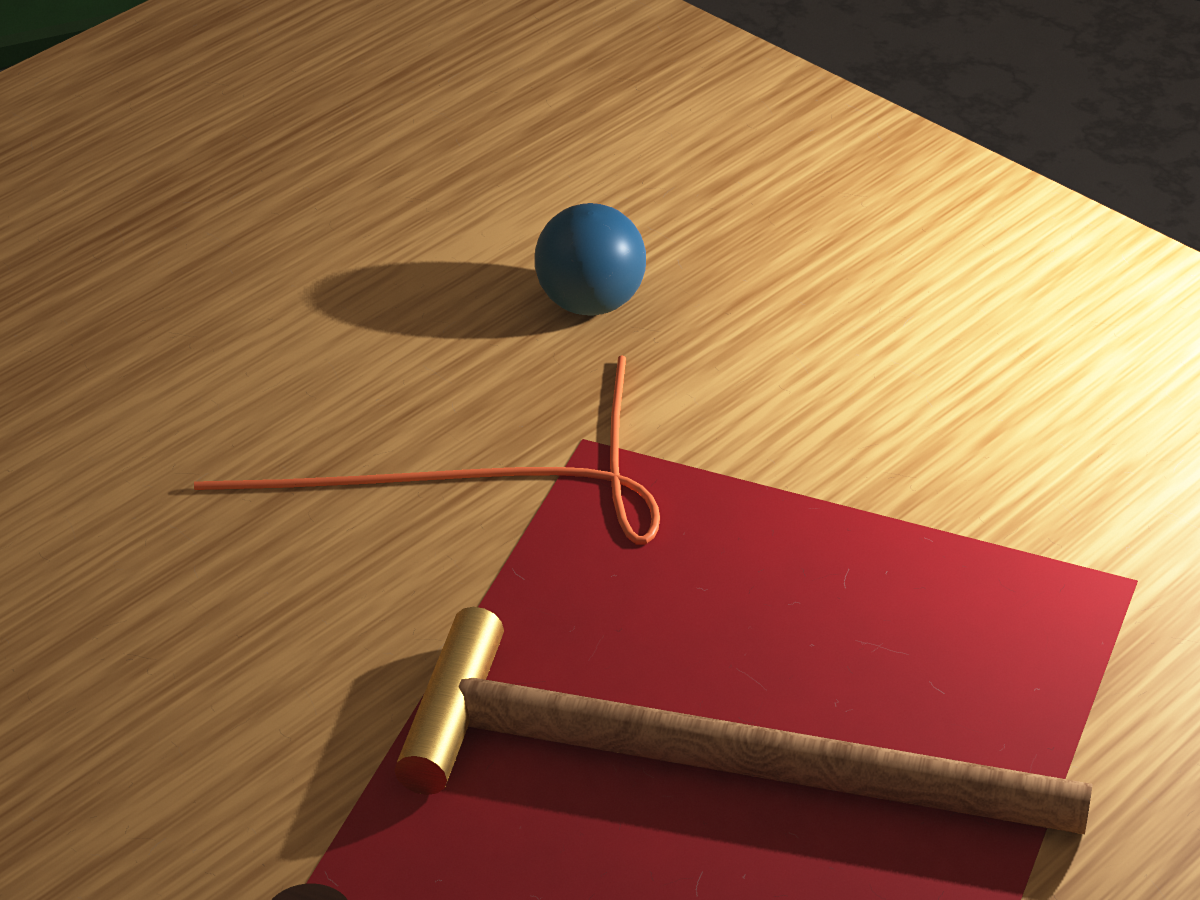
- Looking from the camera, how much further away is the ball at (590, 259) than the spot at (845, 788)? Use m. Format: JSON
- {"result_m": 0.27}
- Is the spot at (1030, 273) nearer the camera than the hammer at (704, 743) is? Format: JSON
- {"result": false}
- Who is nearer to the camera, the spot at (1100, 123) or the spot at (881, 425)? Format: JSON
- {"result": "spot at (881, 425)"}
